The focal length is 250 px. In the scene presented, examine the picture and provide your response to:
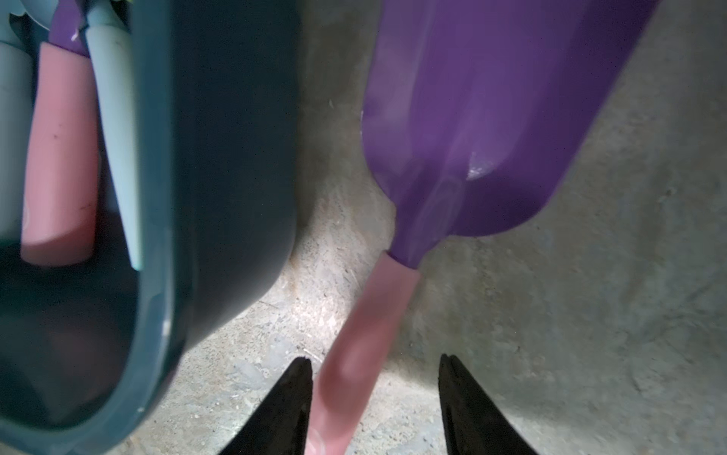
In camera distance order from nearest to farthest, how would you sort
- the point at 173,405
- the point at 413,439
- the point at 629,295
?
the point at 629,295 → the point at 413,439 → the point at 173,405

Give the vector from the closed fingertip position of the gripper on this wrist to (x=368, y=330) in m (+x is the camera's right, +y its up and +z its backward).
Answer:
(0.000, 0.014, -0.001)

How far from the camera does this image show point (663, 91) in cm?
7.9

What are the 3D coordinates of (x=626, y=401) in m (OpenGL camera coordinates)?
(0.092, -0.058, -0.090)

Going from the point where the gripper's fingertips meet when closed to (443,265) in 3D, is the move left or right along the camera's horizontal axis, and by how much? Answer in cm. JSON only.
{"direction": "right", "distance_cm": 2.9}

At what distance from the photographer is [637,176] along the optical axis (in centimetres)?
8.3

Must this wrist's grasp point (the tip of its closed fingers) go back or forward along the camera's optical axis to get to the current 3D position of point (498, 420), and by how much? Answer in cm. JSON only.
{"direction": "back", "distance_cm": 3.1}

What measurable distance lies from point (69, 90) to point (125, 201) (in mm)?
69

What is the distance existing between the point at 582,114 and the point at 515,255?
1.93 inches

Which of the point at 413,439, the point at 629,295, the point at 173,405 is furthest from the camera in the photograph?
the point at 173,405

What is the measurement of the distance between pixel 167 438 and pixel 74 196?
5.41 inches

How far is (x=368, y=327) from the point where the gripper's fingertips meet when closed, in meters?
0.015

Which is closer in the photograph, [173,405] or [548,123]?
[548,123]

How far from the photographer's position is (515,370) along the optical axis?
99mm

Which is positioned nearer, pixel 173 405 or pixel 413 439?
pixel 413 439

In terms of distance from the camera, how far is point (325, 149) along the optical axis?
10.8cm

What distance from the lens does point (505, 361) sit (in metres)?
0.099

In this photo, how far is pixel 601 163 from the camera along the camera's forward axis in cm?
8.5

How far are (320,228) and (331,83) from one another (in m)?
0.056

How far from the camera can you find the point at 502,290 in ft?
0.318

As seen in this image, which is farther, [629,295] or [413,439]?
[413,439]

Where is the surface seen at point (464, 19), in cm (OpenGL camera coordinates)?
(3.4, 6.7, -8.9)

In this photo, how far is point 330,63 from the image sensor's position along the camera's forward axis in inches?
4.09

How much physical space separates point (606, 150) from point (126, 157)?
0.175 m

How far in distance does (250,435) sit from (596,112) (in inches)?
5.28

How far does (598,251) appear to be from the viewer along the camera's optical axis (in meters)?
0.088

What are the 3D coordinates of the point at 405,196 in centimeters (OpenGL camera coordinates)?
(1.5, 1.1, -10.0)
